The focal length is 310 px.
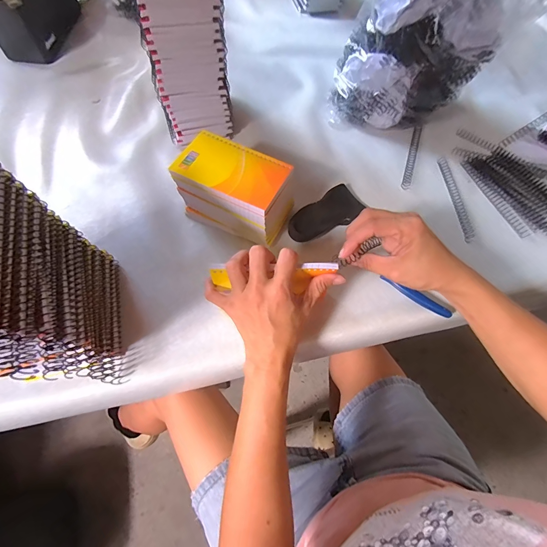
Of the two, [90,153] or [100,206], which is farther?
[90,153]

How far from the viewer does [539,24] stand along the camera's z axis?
2.309 ft

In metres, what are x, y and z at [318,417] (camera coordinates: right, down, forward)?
(0.133, 0.420, 0.897)

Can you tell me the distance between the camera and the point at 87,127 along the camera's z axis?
50.0 centimetres

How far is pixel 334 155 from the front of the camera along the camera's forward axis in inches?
19.63

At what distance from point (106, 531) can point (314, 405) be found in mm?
694

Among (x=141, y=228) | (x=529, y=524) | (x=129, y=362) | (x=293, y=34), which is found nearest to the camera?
(x=529, y=524)

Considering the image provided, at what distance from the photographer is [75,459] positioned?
2.853 ft

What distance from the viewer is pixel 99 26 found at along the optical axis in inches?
23.89

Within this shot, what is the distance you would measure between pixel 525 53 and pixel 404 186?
50.3cm

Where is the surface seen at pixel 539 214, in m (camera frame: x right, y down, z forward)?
(0.393, -0.087, 0.453)

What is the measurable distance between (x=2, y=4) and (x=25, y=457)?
112.0 cm

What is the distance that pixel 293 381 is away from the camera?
111.1 centimetres

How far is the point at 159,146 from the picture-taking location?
19.15 inches

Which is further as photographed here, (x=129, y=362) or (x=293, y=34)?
(x=293, y=34)

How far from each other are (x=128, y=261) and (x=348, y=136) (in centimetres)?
40.3

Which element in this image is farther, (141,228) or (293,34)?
(293,34)

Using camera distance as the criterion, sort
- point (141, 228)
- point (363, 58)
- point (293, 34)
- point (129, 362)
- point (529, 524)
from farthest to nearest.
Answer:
point (293, 34), point (363, 58), point (141, 228), point (129, 362), point (529, 524)

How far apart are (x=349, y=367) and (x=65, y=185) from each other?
0.57 m

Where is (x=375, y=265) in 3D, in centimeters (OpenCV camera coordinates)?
(10.7, -0.9, 32.0)

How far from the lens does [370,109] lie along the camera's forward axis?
506 mm

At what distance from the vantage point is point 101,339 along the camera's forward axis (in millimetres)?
312

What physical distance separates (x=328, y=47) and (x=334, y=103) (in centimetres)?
19.4
